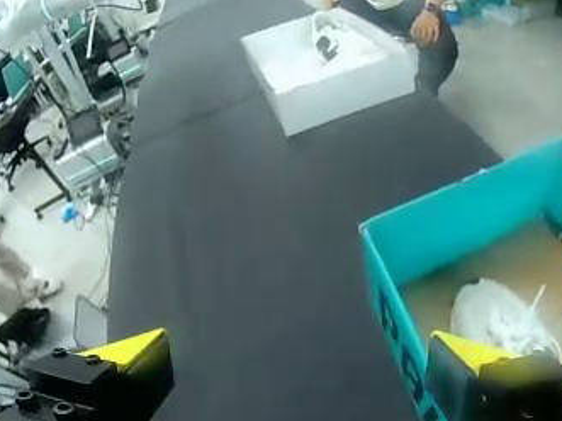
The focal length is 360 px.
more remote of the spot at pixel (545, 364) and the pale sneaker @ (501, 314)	The pale sneaker @ (501, 314).
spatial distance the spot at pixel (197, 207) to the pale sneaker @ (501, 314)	20.2 inches.
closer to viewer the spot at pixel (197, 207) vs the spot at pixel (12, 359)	The spot at pixel (197, 207).
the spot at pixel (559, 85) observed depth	66.1 inches.
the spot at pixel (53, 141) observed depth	121.4 inches.
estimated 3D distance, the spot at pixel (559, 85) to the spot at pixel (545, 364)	98.0 inches.
